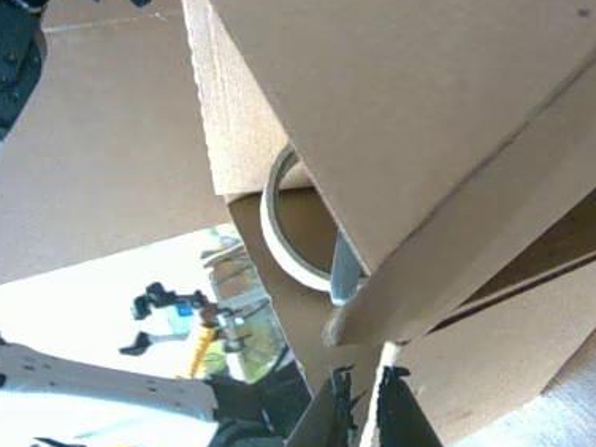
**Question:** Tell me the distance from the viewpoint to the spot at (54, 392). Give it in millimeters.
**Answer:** ~461 millimeters.

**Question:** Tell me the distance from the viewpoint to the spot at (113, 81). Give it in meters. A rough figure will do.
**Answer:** ~0.91 meters.

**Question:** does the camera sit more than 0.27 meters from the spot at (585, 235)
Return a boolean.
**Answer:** False

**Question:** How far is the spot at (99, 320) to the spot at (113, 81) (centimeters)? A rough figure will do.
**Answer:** ~172 centimeters.

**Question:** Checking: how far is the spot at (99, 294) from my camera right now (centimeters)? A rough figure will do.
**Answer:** ~239 centimeters.

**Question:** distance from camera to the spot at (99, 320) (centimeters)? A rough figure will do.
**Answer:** ~240 centimeters.

